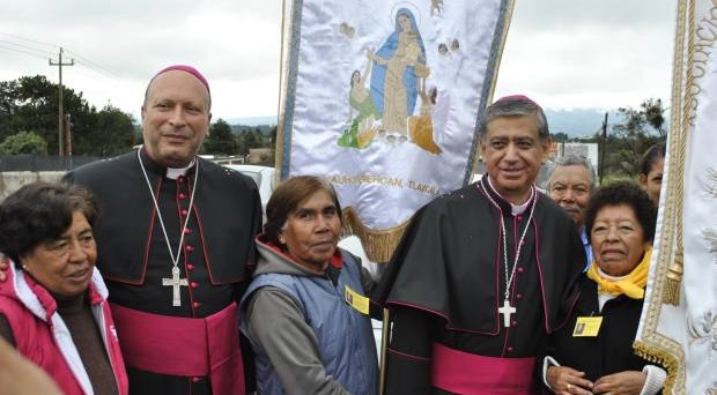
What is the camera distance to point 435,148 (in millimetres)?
3305

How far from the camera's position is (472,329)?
103 inches

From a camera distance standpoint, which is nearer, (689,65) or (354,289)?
(689,65)

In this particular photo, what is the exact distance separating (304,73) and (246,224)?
2.37 ft

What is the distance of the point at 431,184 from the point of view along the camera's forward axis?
10.8 ft

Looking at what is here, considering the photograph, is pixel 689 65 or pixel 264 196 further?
pixel 264 196

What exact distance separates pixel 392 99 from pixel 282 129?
52 cm

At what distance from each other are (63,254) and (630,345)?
1947 mm

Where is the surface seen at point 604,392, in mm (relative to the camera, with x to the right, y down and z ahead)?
(844, 669, 2475)

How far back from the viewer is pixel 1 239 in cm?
227

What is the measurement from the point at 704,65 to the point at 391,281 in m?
1.31

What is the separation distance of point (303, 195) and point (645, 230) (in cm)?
128

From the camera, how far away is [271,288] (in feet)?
8.57

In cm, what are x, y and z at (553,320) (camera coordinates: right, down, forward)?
(72, 45, 265)

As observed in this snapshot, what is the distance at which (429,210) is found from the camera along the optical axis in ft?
9.12

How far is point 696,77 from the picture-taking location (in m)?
2.22

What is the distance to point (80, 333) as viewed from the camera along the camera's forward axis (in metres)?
2.35

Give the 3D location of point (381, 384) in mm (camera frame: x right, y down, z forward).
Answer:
(88, 730, 2814)

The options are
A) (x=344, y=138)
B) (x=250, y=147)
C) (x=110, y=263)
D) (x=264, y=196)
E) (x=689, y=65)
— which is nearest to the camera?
(x=689, y=65)

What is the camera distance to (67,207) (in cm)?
233

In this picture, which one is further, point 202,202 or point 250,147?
point 250,147

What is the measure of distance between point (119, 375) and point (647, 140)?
33458mm

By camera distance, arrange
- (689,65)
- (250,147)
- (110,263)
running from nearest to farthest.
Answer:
1. (689,65)
2. (110,263)
3. (250,147)
